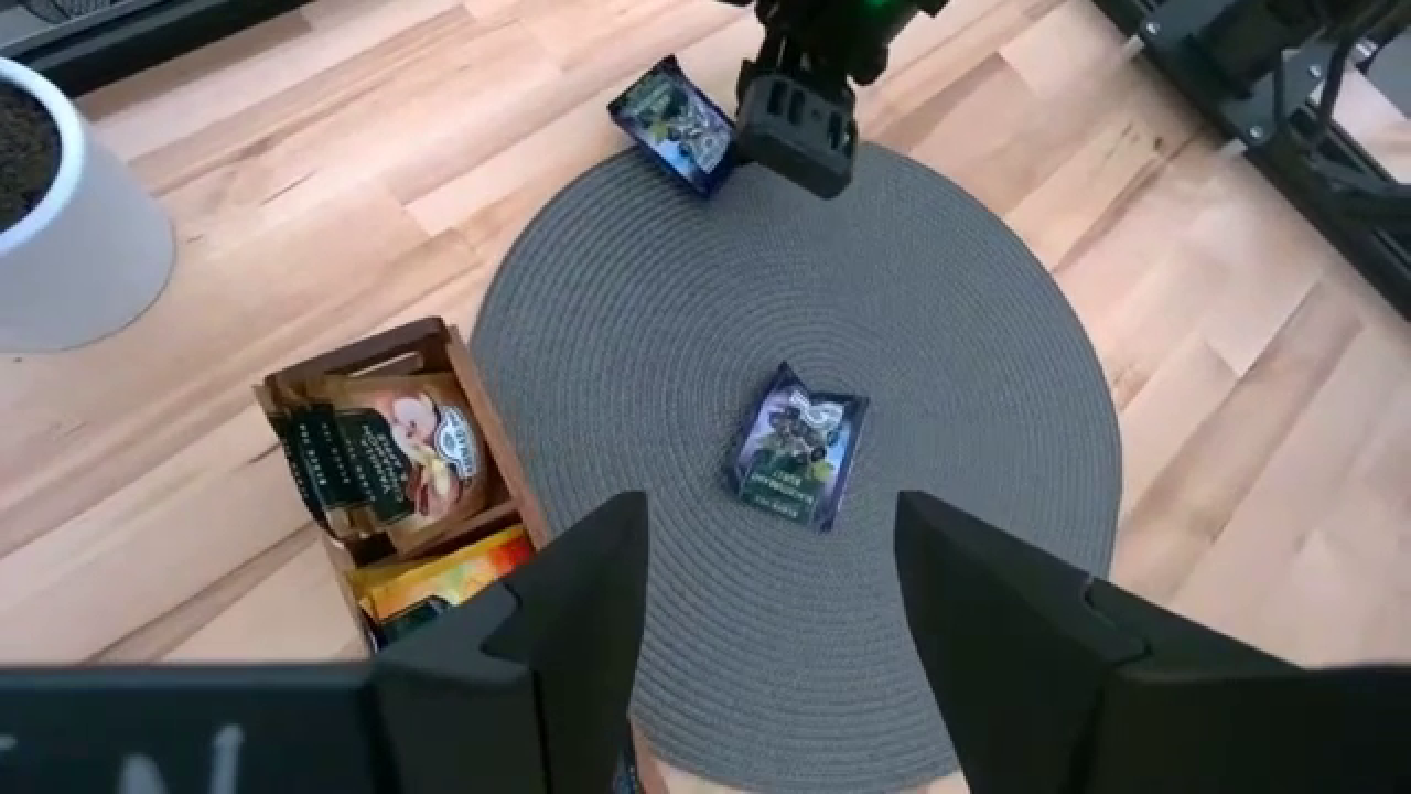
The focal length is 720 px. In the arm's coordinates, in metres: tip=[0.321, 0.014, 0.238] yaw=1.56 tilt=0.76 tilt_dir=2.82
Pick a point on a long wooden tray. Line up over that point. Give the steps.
Long wooden tray: at (364, 358)
Where the gripper would land: (588, 631)
Error right in the picture ≈ -0.100 m
Error up in the picture ≈ 0.095 m
Picture right, in the arm's axes = (cos(yaw), sin(yaw)) = (cos(1.56), sin(1.56)) = (0.011, 1.000)
Picture up, in the arm's axes = (-sin(yaw), cos(yaw)) = (-1.000, 0.011)
Move = error right · picture right + error up · picture up = -0.100 · (0.011, 1.000) + 0.095 · (-1.000, 0.011) = (-0.096, -0.099) m
Goal = tip + move = (0.321, 0.014) + (-0.096, -0.099) = (0.225, -0.085) m
Length of the move = √((-0.096)² + (-0.099)²) = 0.138 m
Lined up before moving (within 0.02 m)? 0.138 ≥ 0.02, so no
